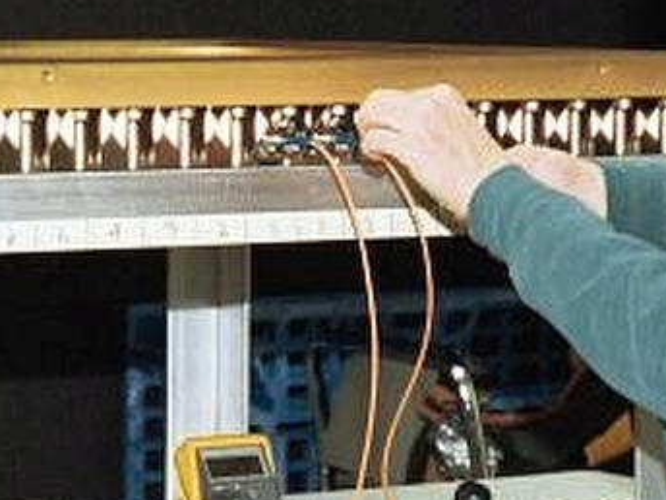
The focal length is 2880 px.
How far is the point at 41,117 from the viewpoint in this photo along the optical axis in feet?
7.49

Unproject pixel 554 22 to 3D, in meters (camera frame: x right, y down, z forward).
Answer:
(0.36, -0.37, 4.74)

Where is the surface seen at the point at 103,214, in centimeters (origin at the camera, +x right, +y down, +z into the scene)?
(-18, -3, 231)

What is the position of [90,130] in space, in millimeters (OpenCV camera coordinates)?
(-195, -96, 2314)

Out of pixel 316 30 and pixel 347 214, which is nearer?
pixel 347 214

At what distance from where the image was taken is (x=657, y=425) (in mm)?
2590

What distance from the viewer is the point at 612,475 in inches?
136

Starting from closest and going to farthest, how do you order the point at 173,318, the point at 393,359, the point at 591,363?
the point at 591,363 → the point at 173,318 → the point at 393,359

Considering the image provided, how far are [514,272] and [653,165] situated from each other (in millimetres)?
444

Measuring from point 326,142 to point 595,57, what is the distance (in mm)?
313

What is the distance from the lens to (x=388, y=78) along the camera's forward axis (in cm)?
244

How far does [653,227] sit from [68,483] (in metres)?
1.95

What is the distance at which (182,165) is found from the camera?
2368mm

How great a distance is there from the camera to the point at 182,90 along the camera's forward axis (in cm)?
232

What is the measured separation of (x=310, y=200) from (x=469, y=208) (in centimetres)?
22

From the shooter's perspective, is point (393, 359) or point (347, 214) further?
point (393, 359)

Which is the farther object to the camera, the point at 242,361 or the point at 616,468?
the point at 616,468

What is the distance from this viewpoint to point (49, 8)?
13.9 ft

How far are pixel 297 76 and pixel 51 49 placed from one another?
690 mm

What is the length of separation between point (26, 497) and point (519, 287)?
7.38ft

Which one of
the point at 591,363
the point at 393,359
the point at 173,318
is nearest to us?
the point at 591,363

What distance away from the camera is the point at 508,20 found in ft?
15.4

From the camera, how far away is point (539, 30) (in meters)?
4.73
